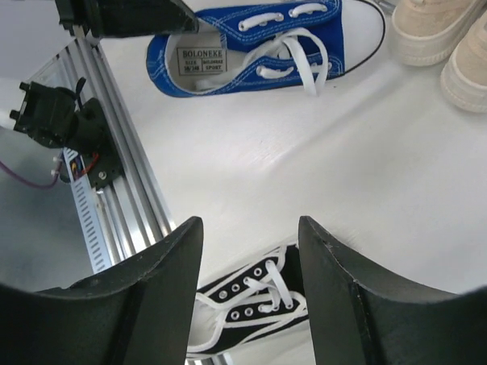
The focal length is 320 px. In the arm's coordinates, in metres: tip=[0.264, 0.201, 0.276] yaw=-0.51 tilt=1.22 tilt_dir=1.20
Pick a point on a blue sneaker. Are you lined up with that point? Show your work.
Blue sneaker: at (309, 41)
Spot straight below the gripper: (329, 263)
Offset right in the picture ≈ 0.018 m, ignoring height (the point only appears left of the landing spot because of the viewpoint)
Offset up in the picture ≈ 0.188 m
Picture right, in the arm's axes = (cos(yaw), sin(yaw)) = (cos(-0.51), sin(-0.51)) = (0.873, -0.488)
Picture up, in the arm's axes = (-sin(yaw), cos(yaw)) = (0.488, 0.873)
Move = offset right × picture right + offset up × picture up = 0.018 × (0.873, -0.488) + 0.188 × (0.488, 0.873) = (0.107, 0.155) m
Target = tip + move = (0.264, 0.201) + (0.107, 0.155) = (0.371, 0.356) m
Length of the move = √(0.107² + 0.155²) = 0.188 m
Lined up (within 0.02 m)? 0.188 ≥ 0.02, so no
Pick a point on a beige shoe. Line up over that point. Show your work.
Beige shoe: at (434, 15)
Spot straight below the gripper: (329, 263)
Offset right in the picture ≈ 0.138 m
Offset up in the picture ≈ 0.233 m
Picture right, in the arm's axes = (cos(yaw), sin(yaw)) = (cos(-0.51), sin(-0.51)) = (0.873, -0.488)
Picture up, in the arm's axes = (-sin(yaw), cos(yaw)) = (0.488, 0.873)
Move = offset right × picture right + offset up × picture up = 0.138 × (0.873, -0.488) + 0.233 × (0.488, 0.873) = (0.234, 0.136) m
Target = tip + move = (0.264, 0.201) + (0.234, 0.136) = (0.498, 0.337) m
Length of the move = √(0.234² + 0.136²) = 0.271 m
Already lined up (within 0.02 m)? 0.271 ≥ 0.02, so no
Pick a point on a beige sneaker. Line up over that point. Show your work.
Beige sneaker: at (479, 73)
Spot straight below the gripper: (329, 263)
Offset right in the picture ≈ 0.167 m
Offset up in the picture ≈ 0.166 m
Picture right, in the arm's axes = (cos(yaw), sin(yaw)) = (cos(-0.51), sin(-0.51)) = (0.873, -0.488)
Picture up, in the arm's axes = (-sin(yaw), cos(yaw)) = (0.488, 0.873)
Move = offset right × picture right + offset up × picture up = 0.167 × (0.873, -0.488) + 0.166 × (0.488, 0.873) = (0.227, 0.063) m
Target = tip + move = (0.264, 0.201) + (0.227, 0.063) = (0.491, 0.264) m
Length of the move = √(0.227² + 0.063²) = 0.236 m
Already lined up (within 0.02 m)? 0.236 ≥ 0.02, so no
